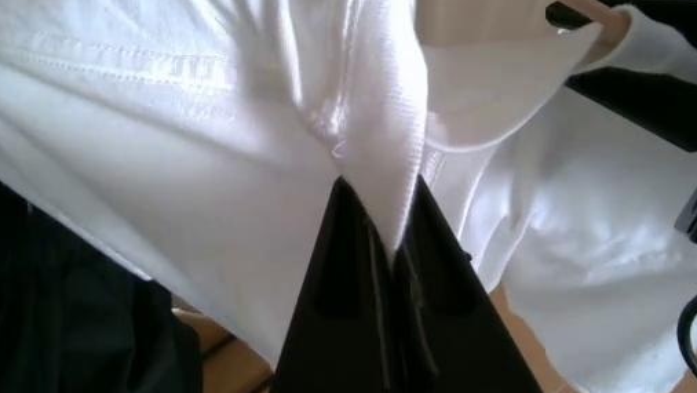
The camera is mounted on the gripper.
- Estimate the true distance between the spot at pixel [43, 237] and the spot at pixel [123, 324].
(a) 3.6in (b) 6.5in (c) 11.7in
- a
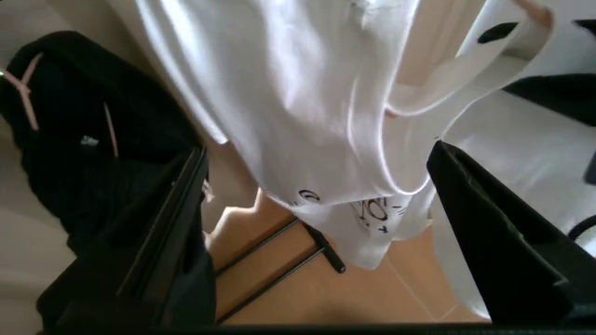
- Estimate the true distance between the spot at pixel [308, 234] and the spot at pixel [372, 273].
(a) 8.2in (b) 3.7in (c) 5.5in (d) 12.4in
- d
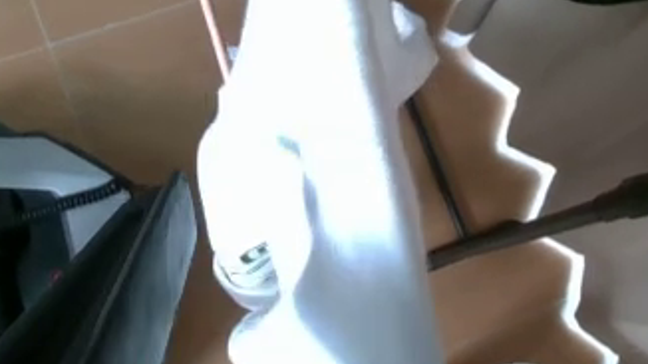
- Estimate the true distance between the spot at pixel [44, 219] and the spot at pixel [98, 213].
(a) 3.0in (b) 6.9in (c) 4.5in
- a
